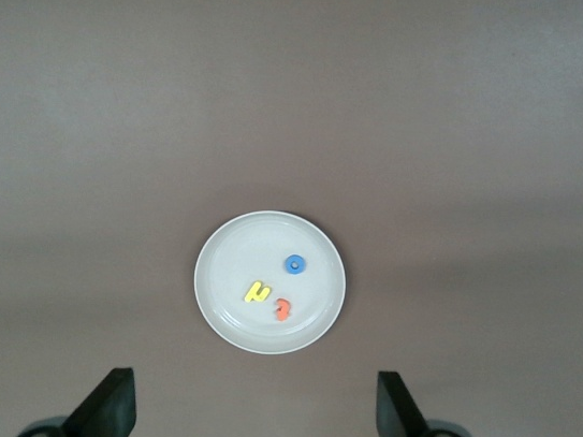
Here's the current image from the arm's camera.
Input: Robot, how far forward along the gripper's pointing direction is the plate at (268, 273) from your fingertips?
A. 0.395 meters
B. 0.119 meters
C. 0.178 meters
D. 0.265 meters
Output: A
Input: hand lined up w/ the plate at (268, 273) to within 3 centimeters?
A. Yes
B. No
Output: B
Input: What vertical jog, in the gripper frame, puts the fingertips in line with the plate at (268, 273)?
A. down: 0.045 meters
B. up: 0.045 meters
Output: A
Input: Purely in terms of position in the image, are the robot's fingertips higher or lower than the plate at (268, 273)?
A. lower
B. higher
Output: A
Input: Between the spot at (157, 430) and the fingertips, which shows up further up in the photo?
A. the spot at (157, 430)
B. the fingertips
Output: B
